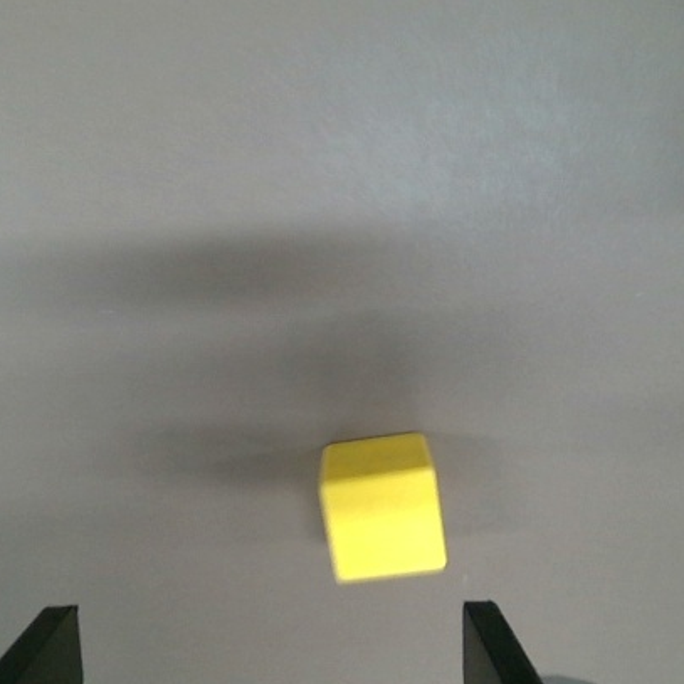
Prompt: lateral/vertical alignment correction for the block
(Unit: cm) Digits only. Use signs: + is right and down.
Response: 3.7, -0.4

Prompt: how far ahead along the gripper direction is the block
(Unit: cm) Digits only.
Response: 10.6

